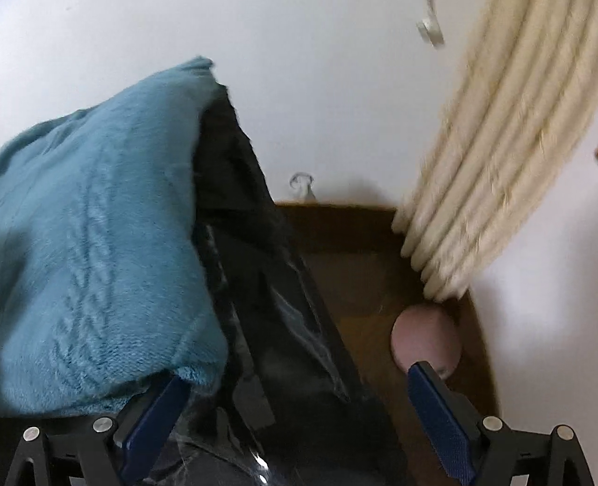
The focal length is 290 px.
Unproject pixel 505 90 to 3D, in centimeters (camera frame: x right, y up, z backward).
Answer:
(41.7, 33.1, -41.5)

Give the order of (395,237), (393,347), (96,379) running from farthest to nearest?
(395,237)
(393,347)
(96,379)

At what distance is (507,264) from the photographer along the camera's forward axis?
67.6 centimetres

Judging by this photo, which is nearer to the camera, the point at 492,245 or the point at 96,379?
the point at 96,379

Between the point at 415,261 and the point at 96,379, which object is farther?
the point at 415,261

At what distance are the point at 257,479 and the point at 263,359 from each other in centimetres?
6.1

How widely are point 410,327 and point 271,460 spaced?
833mm

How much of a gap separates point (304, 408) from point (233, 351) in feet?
0.150

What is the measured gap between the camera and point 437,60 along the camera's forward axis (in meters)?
0.606

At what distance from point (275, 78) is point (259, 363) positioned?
2.401ft

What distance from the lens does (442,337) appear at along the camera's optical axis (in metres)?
0.813

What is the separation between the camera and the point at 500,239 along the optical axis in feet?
2.039

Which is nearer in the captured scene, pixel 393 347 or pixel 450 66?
pixel 450 66

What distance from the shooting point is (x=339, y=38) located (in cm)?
58.6

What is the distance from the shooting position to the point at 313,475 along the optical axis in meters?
0.102

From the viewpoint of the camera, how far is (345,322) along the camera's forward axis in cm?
87.2

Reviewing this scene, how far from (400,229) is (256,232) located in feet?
2.990

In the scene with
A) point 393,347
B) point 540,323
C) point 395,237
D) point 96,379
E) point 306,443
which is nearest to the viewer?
point 96,379

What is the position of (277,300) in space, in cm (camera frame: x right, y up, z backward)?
(-1.2, -3.2, -15.5)

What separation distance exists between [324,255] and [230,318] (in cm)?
88.2

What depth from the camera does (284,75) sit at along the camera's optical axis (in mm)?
662

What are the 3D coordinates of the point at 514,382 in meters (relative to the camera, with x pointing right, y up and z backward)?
(0.697, -0.416, -0.644)

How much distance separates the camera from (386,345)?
2.715 ft
